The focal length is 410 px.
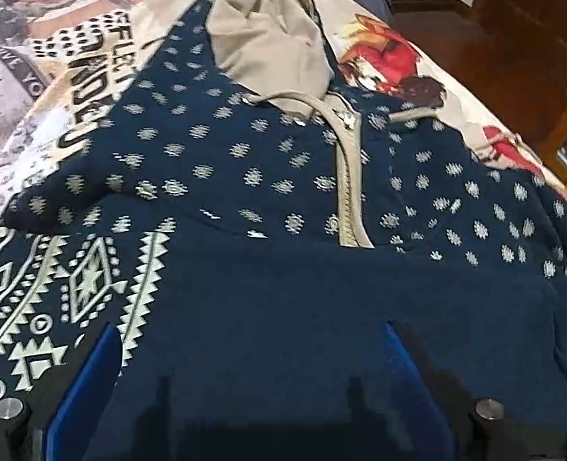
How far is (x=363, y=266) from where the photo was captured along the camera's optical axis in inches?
8.57

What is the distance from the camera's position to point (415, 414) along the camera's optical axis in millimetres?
87

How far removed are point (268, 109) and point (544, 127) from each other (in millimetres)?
1518

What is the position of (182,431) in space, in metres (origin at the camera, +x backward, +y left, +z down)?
(-0.154, 0.041, 0.086)

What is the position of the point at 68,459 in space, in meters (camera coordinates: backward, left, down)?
(-0.066, 0.043, 0.048)

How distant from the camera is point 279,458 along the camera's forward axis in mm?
155

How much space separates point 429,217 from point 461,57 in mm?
1618

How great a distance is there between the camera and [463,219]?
10.19 inches

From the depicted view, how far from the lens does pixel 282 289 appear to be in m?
0.202

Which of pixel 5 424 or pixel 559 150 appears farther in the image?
pixel 559 150

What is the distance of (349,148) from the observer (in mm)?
233

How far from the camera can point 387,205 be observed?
238 millimetres

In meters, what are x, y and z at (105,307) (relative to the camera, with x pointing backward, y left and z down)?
(-0.188, 0.089, 0.039)

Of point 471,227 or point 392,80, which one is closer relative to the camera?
point 471,227

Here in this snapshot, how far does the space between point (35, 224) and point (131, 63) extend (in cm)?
19.0

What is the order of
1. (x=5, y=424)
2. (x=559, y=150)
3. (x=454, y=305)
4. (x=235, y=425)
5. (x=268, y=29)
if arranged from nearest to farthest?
1. (x=5, y=424)
2. (x=235, y=425)
3. (x=454, y=305)
4. (x=268, y=29)
5. (x=559, y=150)

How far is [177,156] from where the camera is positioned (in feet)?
0.745

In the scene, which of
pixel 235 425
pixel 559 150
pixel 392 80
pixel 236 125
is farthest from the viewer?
pixel 559 150

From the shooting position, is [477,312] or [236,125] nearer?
[477,312]

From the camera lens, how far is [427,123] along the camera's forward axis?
0.295 metres

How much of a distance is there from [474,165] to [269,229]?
0.164m

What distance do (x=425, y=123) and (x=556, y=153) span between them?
3.493ft

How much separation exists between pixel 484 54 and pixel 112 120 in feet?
6.168
